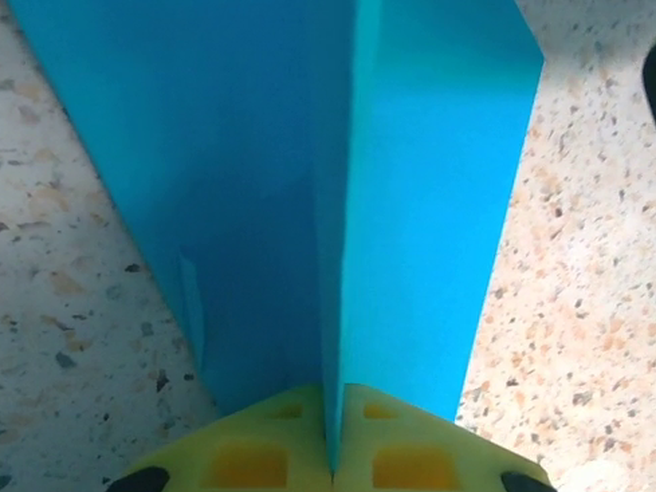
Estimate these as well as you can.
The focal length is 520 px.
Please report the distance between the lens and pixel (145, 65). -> I'd estimate 8.6 centimeters.
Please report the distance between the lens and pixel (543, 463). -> I'd estimate 12.0 centimeters.
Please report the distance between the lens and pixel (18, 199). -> I'd estimate 8.0 centimeters.
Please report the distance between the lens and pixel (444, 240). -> I'd estimate 10.9 centimeters.
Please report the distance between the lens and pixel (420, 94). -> I'd estimate 10.7 centimeters.
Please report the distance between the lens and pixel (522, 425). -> I'd estimate 11.8 centimeters.
